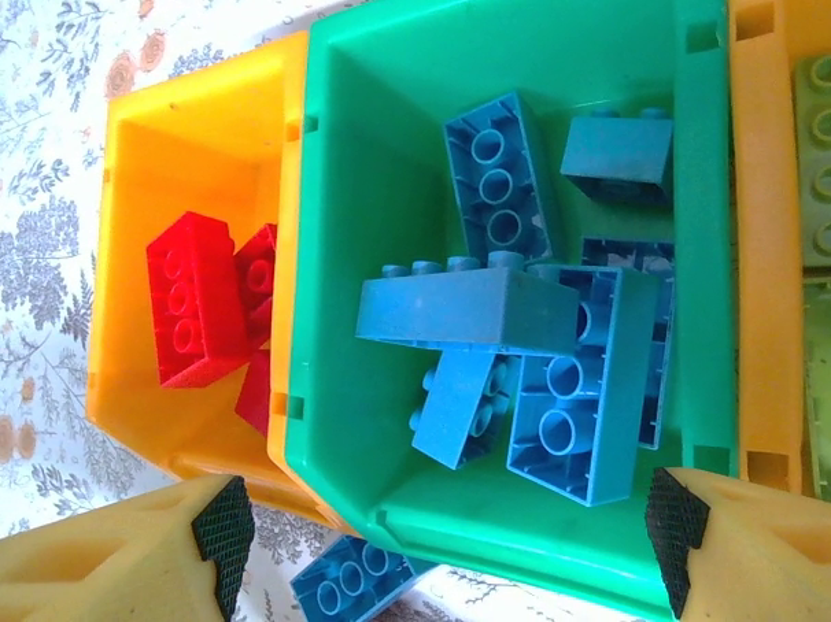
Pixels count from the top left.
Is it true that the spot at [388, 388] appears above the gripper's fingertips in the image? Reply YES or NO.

YES.

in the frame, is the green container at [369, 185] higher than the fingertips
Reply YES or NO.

YES.

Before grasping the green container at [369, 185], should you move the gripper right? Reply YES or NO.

NO.

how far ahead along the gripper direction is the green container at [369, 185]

4.5 in.

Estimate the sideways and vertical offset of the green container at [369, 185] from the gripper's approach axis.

1.0 in to the left; 1.1 in up.

